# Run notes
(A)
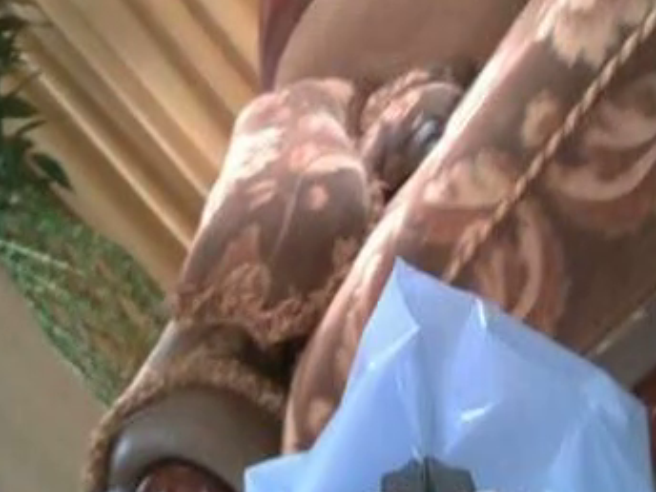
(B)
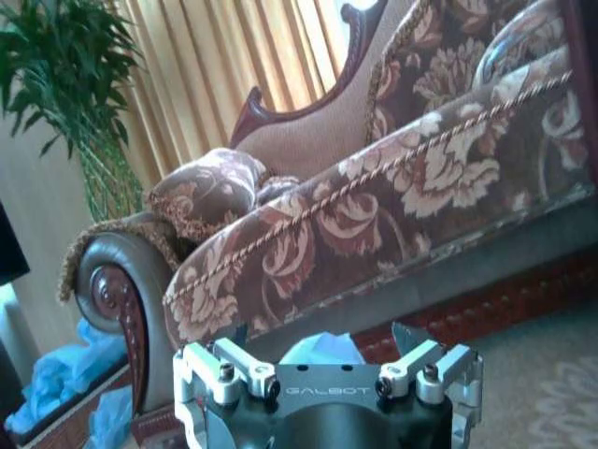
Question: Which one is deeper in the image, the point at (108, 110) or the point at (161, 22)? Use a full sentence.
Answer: Of the two, the point at (161, 22) and the point at (108, 110), the farther is the point at (161, 22).

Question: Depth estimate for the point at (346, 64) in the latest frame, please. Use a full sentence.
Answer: The camera depth at the point at (346, 64) in the latest frame is 1.56 m.

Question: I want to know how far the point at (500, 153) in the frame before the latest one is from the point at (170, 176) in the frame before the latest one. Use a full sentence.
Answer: From the point at (500, 153) in the frame before the latest one to the point at (170, 176) in the frame before the latest one it is 2.02 m.

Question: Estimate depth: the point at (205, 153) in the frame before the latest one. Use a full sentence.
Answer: From the lens, the point at (205, 153) in the frame before the latest one is about 2.45 m away.

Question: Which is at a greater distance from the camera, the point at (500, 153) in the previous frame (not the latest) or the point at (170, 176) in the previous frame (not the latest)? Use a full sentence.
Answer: Looking at the point at (500, 153) in the previous frame (not the latest) and the point at (170, 176) in the previous frame (not the latest), the one further back is the point at (170, 176) in the previous frame (not the latest).

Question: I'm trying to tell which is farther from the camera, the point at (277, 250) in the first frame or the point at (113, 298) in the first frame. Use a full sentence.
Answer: Of the point at (277, 250) in the first frame and the point at (113, 298) in the first frame, the more remote from the camera is the point at (113, 298) in the first frame.

